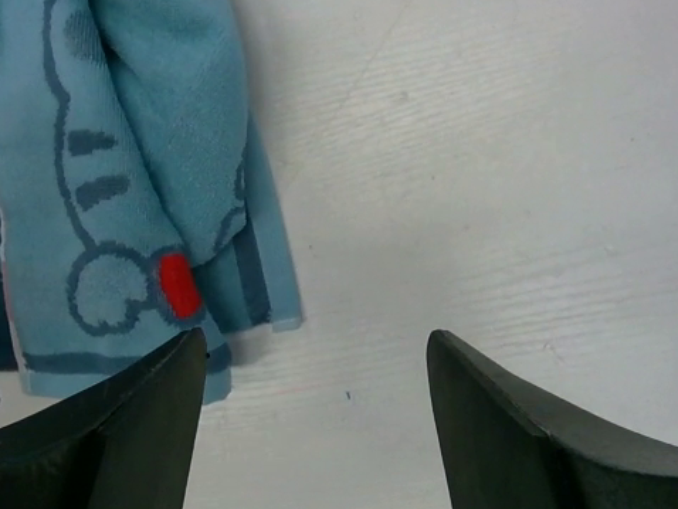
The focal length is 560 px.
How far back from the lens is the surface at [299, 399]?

About 11.1 in

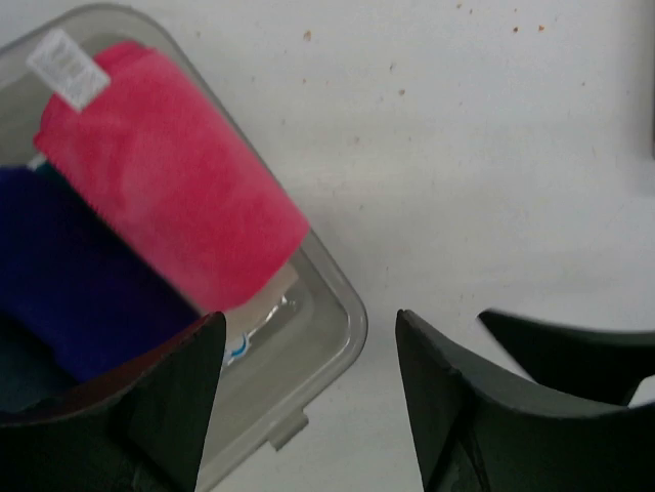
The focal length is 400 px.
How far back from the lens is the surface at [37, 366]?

About 8.9 in

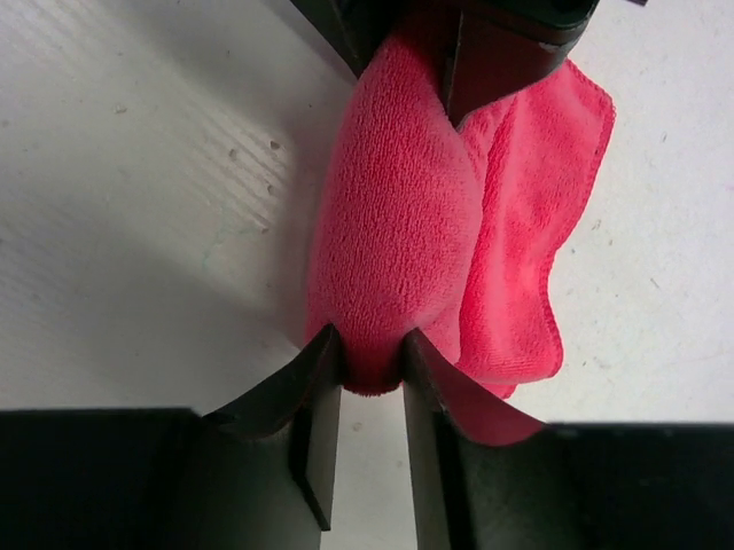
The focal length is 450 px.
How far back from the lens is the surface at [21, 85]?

About 5.2 in

